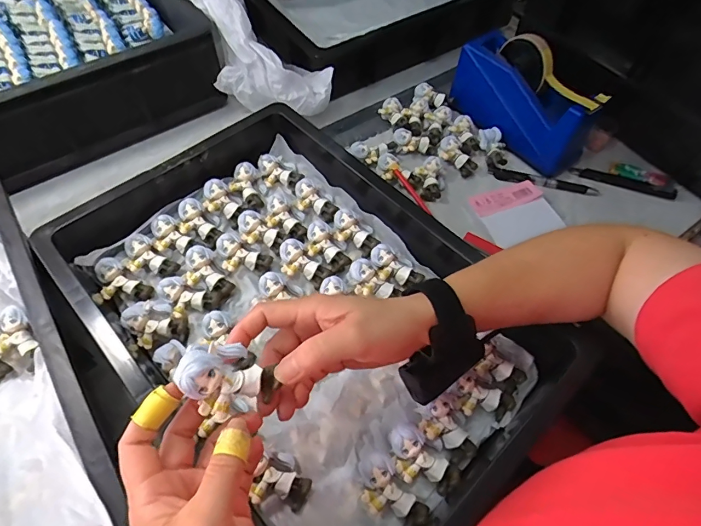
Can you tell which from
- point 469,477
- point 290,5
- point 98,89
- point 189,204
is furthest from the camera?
point 290,5

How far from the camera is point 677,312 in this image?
272mm

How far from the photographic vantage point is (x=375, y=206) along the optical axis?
0.50 meters

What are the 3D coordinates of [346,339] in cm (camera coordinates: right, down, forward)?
(-0.3, 4.8, 26.8)

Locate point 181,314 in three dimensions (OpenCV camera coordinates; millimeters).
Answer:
(-167, 51, 420)

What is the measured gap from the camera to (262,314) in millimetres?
291

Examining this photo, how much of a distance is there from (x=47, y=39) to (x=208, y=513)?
26.48 inches

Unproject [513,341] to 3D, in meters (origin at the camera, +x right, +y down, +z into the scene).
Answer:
(0.154, 0.074, 0.401)

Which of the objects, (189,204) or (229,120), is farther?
(229,120)

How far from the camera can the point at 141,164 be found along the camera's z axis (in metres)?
0.58

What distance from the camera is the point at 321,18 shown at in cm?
70.8

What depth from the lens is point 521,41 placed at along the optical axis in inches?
18.94

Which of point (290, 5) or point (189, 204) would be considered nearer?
point (189, 204)

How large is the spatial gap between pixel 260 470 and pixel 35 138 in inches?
19.07

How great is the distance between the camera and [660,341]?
0.28 meters

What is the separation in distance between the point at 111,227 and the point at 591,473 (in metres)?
0.48

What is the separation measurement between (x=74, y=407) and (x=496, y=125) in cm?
54.3

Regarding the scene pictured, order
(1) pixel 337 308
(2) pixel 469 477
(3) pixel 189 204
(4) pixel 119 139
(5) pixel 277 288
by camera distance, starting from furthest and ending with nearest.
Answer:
1. (4) pixel 119 139
2. (3) pixel 189 204
3. (5) pixel 277 288
4. (2) pixel 469 477
5. (1) pixel 337 308

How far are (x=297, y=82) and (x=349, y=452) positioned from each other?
45.6 centimetres

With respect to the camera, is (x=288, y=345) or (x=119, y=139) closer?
(x=288, y=345)

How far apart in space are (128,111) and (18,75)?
5.55 inches

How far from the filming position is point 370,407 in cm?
38.8

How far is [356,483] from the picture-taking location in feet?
1.15
